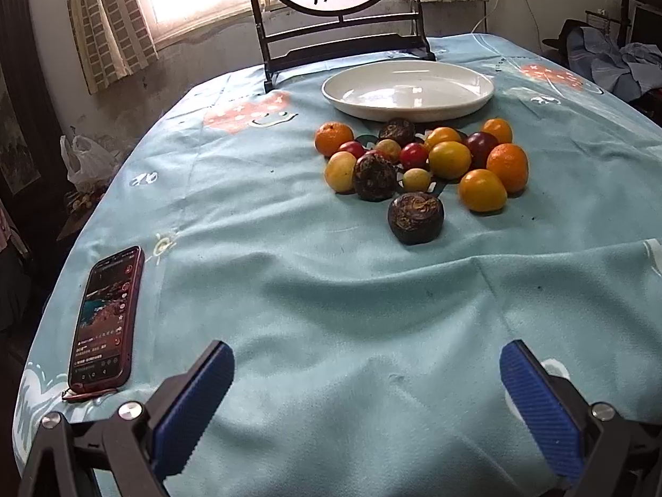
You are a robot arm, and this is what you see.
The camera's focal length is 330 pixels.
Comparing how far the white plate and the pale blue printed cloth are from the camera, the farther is the white plate.
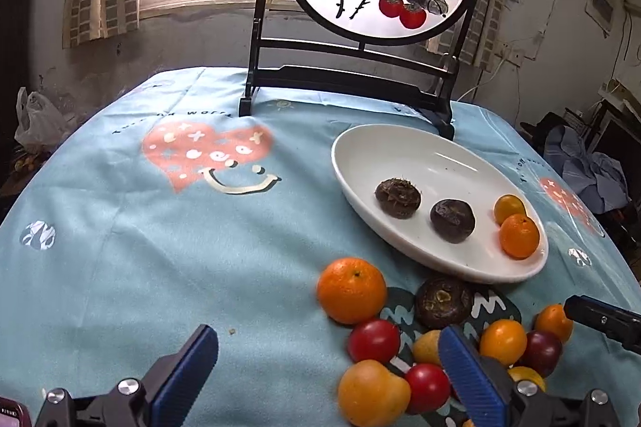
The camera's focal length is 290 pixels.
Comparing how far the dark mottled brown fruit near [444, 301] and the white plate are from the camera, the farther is the white plate.
